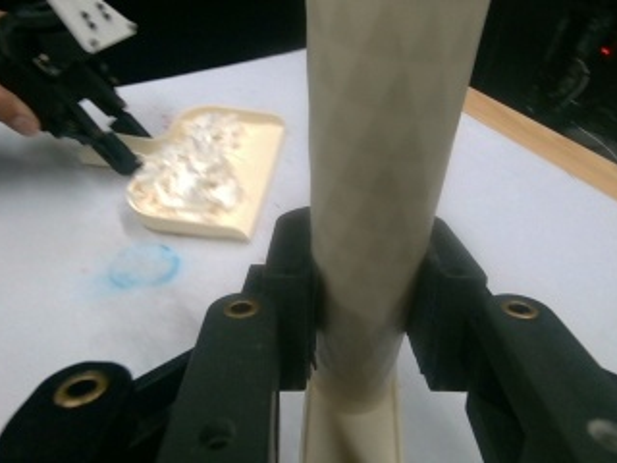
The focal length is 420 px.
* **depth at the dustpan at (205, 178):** 35.6 cm
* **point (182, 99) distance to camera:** 49.6 cm
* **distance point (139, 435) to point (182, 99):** 48.8 cm
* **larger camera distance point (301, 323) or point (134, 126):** point (134, 126)
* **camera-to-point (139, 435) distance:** 6.1 cm
